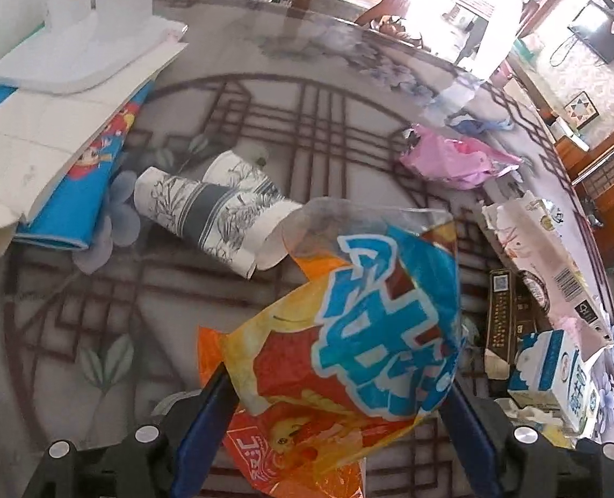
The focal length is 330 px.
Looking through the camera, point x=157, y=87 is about 0.26 m away.
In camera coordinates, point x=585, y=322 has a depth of 0.19 m.
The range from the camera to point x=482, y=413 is 0.07 m.
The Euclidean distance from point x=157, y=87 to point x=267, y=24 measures 0.21 m.
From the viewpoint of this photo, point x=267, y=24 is 0.37 m away.
